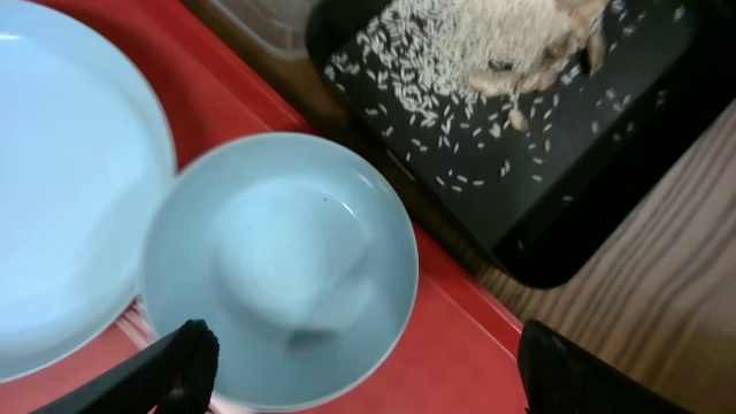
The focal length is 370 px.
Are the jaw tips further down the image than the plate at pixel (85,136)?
Yes.
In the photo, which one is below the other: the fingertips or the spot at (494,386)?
The spot at (494,386) appears below the fingertips in the photo.
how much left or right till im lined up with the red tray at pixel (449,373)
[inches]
Maybe 2 inches right.
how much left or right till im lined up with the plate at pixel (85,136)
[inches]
Maybe 6 inches left.
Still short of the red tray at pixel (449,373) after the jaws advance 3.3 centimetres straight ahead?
yes
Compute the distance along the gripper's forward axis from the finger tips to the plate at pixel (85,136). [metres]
Approximately 0.12 metres.
